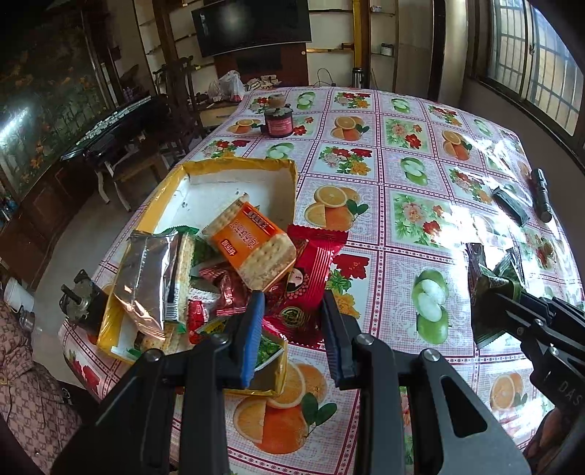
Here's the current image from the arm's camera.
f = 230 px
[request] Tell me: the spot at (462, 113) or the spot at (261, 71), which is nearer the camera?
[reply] The spot at (462, 113) is closest.
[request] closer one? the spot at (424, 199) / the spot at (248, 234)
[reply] The spot at (248, 234).
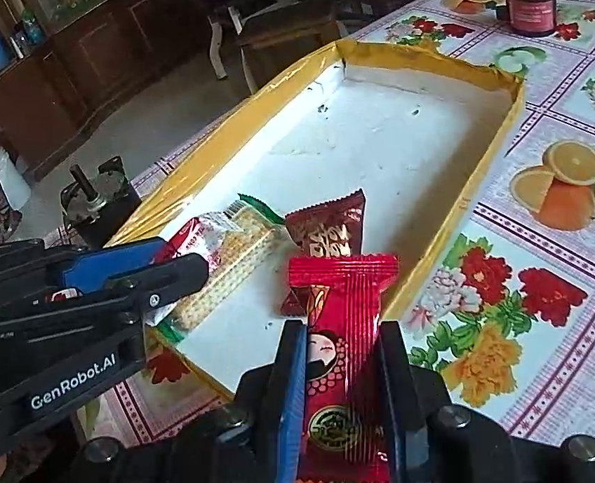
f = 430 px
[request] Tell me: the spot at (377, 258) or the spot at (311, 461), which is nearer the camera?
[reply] The spot at (311, 461) is closest.
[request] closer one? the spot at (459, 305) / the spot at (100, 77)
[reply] The spot at (459, 305).
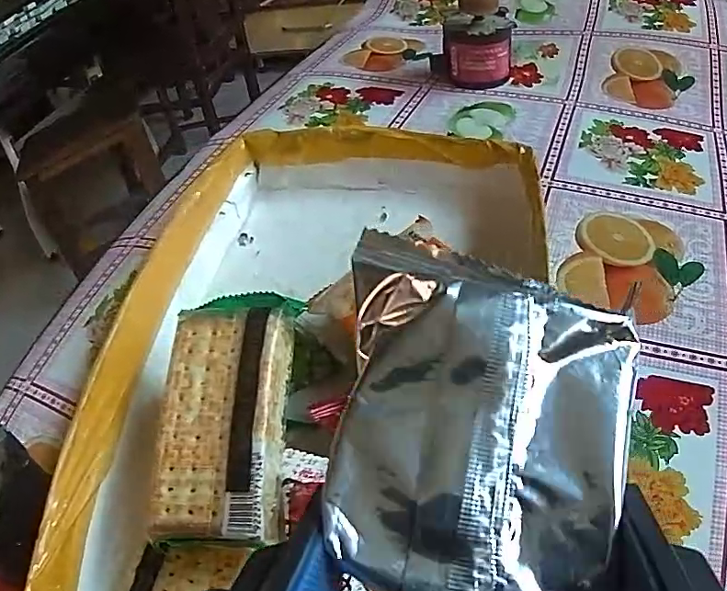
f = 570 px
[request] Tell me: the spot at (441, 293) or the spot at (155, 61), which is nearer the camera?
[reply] The spot at (441, 293) is closest.
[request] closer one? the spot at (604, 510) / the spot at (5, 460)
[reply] The spot at (604, 510).
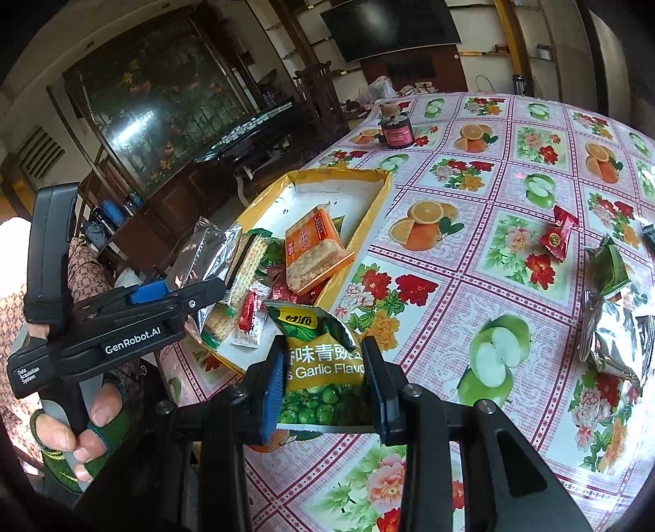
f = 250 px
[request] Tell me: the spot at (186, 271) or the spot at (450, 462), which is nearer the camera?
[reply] The spot at (450, 462) is closest.
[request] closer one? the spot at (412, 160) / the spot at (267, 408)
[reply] The spot at (267, 408).
